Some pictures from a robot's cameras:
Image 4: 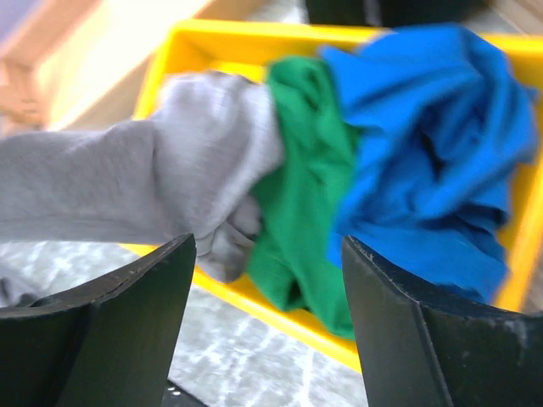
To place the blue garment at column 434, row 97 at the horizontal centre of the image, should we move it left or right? left
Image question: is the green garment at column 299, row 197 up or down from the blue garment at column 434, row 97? down
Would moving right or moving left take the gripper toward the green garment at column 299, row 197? right
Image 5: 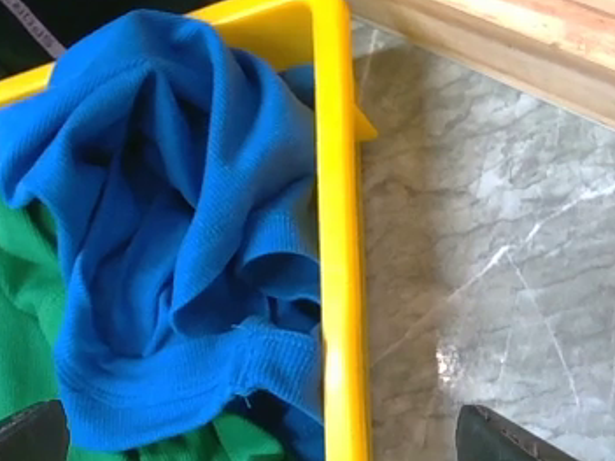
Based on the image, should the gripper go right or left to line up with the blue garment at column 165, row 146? left
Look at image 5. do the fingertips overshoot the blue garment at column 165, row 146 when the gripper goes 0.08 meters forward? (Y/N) N
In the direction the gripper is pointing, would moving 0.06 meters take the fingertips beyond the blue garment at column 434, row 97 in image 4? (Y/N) N
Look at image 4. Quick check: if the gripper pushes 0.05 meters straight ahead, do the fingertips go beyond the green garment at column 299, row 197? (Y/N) N
